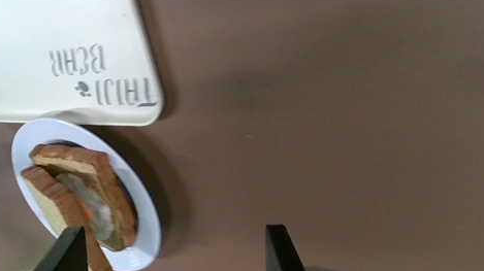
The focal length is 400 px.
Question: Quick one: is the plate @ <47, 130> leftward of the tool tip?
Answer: Yes.

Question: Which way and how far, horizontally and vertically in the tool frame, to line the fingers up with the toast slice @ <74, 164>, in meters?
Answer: Left 0.122 meters, down 0.045 meters.

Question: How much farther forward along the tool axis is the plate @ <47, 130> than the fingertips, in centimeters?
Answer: 28.2 centimeters.

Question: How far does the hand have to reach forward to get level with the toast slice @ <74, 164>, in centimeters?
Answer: 25.5 centimeters.

